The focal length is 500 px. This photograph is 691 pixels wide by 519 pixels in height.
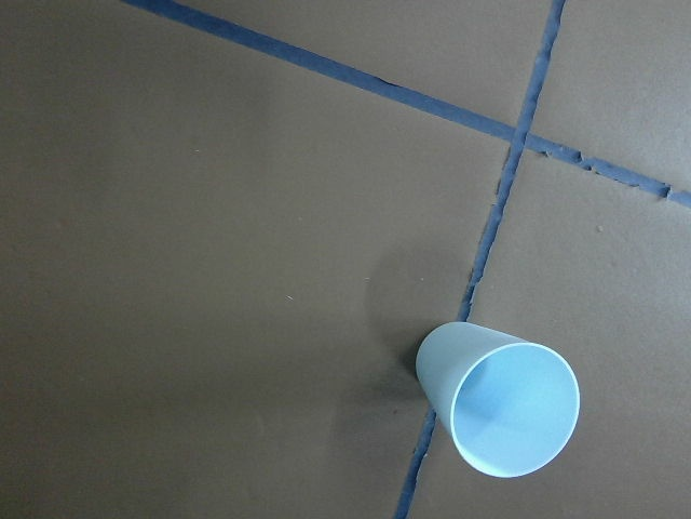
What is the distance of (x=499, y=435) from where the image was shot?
30.6 cm

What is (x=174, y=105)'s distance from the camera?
294 millimetres

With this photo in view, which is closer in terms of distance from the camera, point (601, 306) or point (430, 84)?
point (430, 84)

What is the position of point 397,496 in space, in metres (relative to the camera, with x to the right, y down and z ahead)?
(0.037, 0.167, 0.358)

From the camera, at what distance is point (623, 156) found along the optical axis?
353mm

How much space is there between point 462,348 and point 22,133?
10.89 inches

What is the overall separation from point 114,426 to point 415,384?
196mm

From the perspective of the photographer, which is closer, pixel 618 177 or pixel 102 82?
pixel 102 82

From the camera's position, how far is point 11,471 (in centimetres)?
30.6

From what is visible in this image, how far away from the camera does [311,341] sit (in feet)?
1.08

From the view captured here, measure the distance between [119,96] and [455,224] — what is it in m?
0.22

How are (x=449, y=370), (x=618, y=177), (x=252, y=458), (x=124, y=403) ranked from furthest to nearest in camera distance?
(x=618, y=177) > (x=252, y=458) > (x=124, y=403) > (x=449, y=370)

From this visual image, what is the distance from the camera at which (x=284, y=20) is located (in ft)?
0.98

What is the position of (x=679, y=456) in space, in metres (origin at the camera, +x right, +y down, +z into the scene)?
(0.269, 0.156, 0.402)

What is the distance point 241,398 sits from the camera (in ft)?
1.07

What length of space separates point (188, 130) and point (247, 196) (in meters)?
0.05

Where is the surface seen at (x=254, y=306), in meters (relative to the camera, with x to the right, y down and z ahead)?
(-0.058, 0.028, 0.320)

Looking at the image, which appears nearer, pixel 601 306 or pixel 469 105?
pixel 469 105

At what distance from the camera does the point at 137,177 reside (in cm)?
29.6

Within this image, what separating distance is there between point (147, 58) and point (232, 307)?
0.15m

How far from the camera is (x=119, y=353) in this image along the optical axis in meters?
0.31

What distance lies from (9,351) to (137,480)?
112 mm

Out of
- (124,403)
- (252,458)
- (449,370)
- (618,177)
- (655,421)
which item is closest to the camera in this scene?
(449,370)
